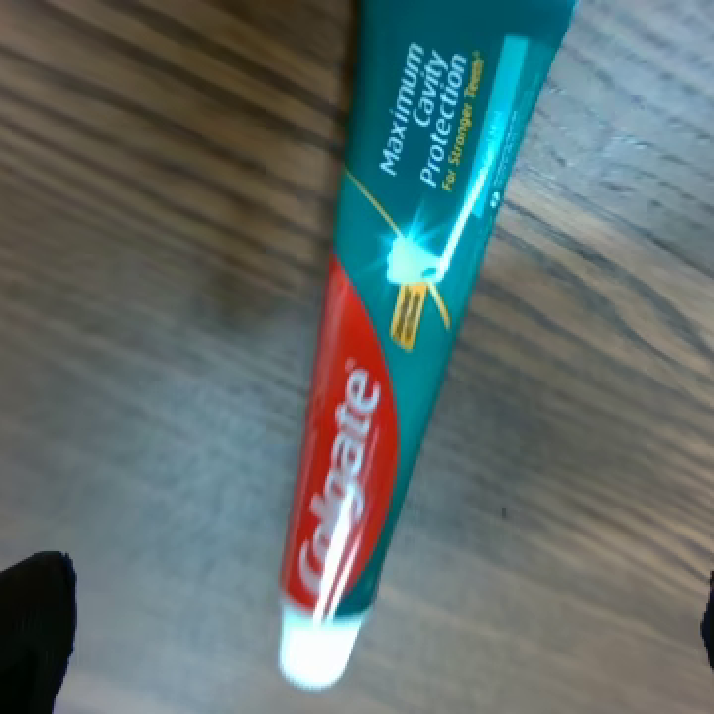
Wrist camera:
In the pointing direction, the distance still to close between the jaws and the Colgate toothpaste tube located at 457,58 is 4.0 cm.
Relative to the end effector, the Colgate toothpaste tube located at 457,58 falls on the right.
